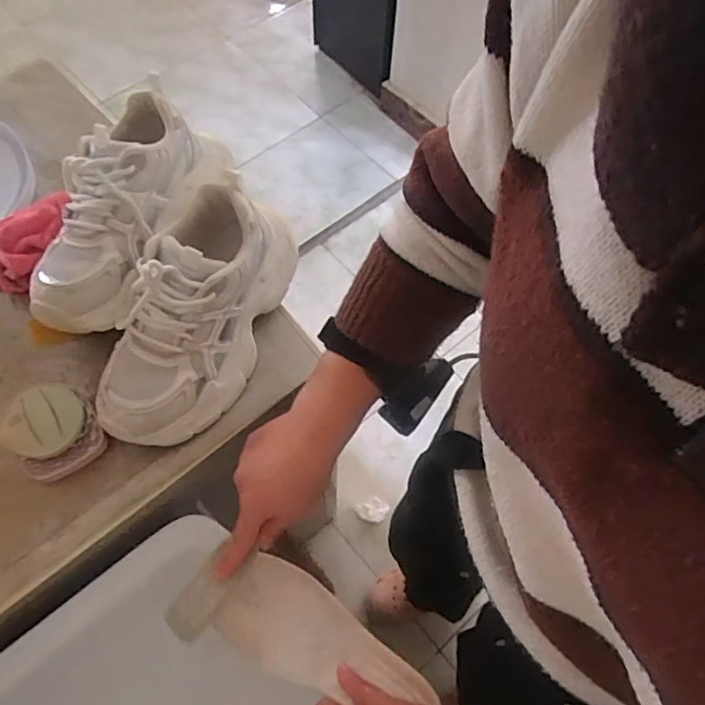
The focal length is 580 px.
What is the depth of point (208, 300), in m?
0.498
